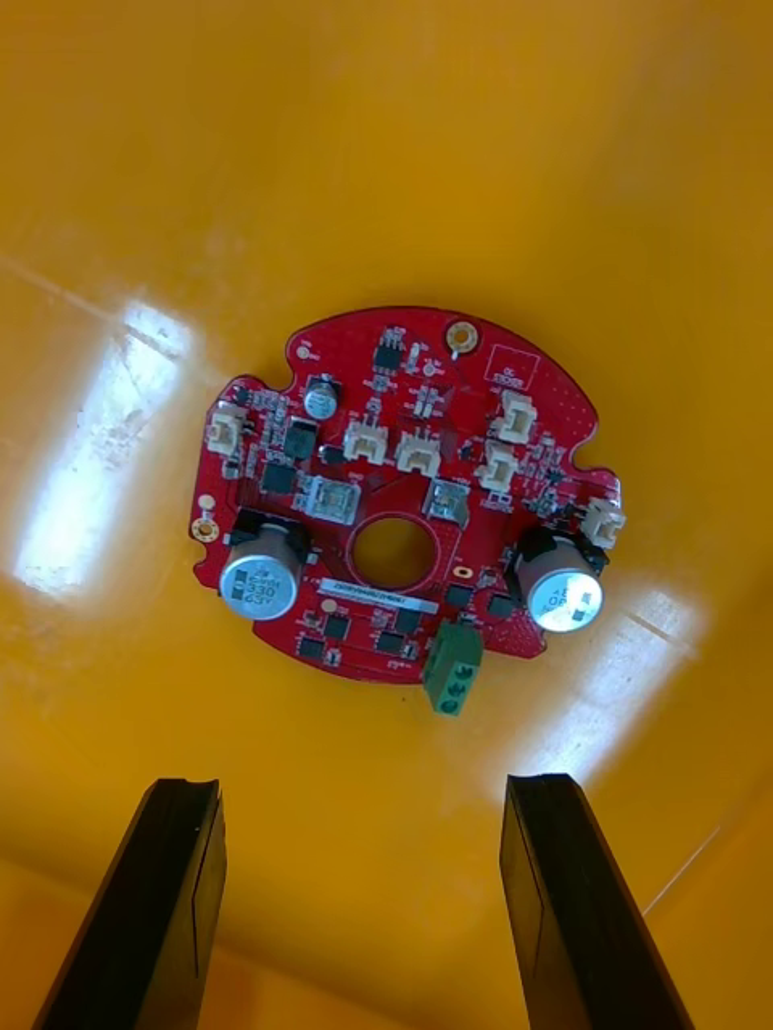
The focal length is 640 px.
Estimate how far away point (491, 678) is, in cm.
16.4
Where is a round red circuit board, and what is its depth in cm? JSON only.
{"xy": [405, 507], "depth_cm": 13.9}
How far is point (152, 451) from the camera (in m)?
0.144
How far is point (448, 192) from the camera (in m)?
0.131
